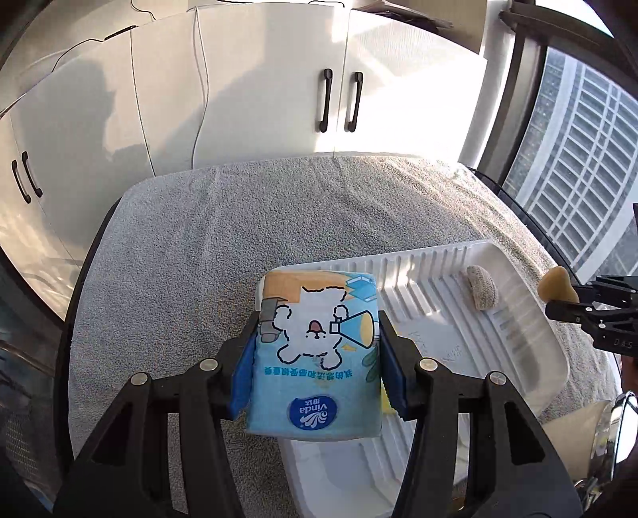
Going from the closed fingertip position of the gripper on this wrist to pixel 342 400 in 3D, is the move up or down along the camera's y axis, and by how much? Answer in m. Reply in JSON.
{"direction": "down", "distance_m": 0.023}

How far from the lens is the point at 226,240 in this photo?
0.251 meters

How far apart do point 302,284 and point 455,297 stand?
187mm

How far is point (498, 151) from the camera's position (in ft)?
1.644

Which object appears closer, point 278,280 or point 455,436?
point 455,436

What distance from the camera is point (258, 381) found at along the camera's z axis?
0.087 m

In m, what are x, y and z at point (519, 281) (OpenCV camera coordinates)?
(0.227, 0.030, 0.206)

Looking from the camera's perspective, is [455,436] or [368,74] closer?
[455,436]

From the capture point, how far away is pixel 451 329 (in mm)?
195

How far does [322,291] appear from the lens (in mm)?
109

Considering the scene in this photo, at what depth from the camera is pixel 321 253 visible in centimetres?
25.0

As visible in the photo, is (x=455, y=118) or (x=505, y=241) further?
(x=455, y=118)

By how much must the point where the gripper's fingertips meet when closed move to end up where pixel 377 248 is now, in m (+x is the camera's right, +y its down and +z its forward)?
(0.065, -0.041, 0.129)

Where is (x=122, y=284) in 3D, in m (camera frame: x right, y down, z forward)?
(-0.203, 0.031, 0.197)

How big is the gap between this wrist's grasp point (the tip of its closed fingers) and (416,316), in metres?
0.118

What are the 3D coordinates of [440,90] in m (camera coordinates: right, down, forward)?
(0.284, -0.377, 0.417)

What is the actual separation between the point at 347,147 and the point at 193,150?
31.6cm

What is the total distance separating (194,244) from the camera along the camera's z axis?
0.243 meters

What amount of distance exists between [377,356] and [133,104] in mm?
507

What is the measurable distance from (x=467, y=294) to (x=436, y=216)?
0.431 feet

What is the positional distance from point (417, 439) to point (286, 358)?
6.0cm

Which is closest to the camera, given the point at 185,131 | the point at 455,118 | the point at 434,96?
the point at 185,131

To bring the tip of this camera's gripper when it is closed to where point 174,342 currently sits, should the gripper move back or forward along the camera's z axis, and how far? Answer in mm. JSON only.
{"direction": "forward", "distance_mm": 38}

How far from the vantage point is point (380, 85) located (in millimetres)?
396

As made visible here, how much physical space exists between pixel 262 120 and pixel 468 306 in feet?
1.433

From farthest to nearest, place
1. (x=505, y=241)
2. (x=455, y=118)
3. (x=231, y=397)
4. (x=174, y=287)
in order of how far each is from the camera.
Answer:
1. (x=455, y=118)
2. (x=505, y=241)
3. (x=174, y=287)
4. (x=231, y=397)

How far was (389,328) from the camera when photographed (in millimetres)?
102
